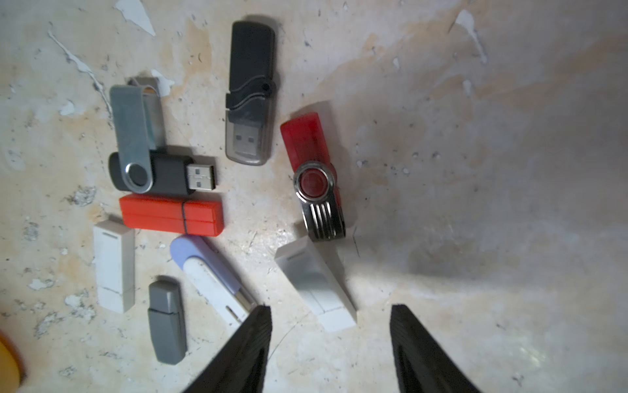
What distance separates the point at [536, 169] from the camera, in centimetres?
9.4 centimetres
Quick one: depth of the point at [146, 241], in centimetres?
13.3 centimetres
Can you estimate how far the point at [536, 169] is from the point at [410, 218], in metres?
0.054 metres
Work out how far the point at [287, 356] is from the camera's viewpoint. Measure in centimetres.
13.8 centimetres
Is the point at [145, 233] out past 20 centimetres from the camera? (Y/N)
N
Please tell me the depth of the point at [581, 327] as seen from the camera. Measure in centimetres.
10.7 centimetres
